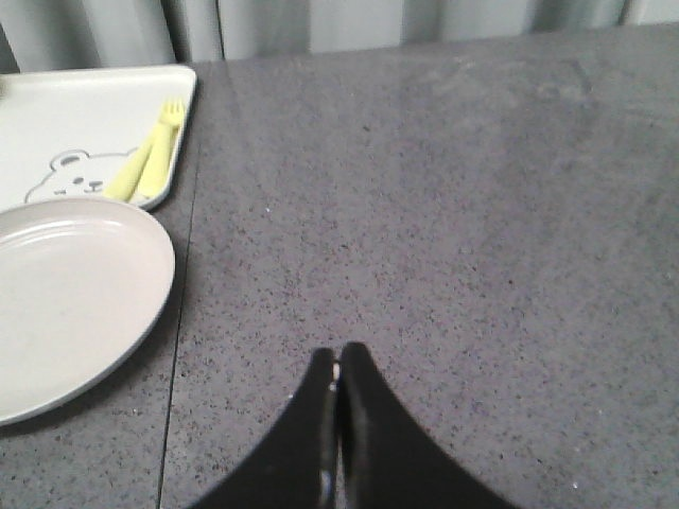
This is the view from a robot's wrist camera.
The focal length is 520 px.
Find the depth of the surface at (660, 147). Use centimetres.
48.7 centimetres.
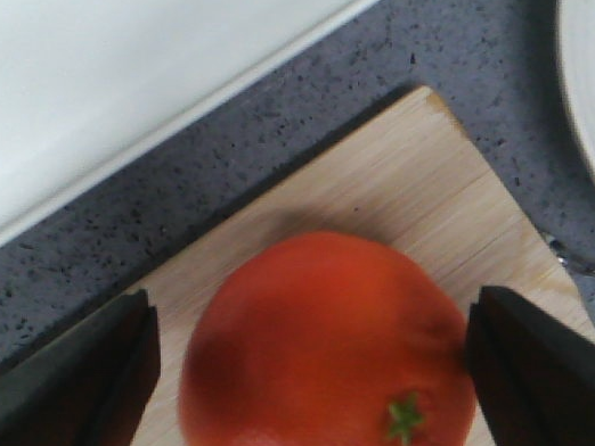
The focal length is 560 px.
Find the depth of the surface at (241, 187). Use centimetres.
18.5 centimetres.
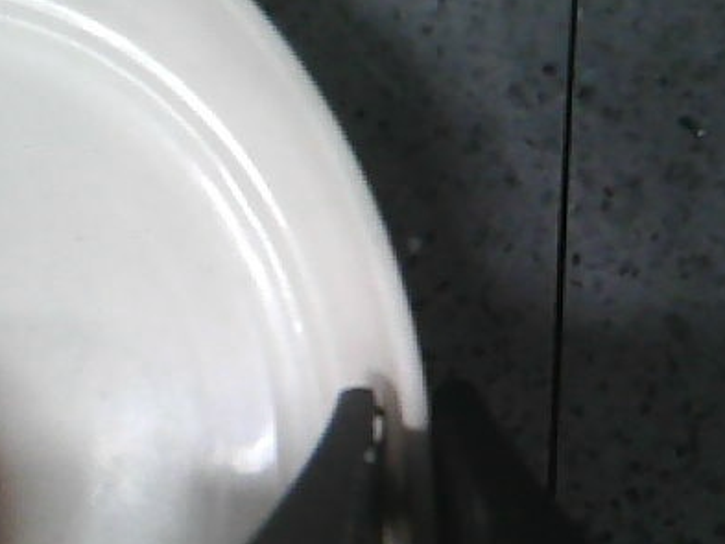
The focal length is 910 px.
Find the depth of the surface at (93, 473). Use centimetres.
14.8 centimetres.
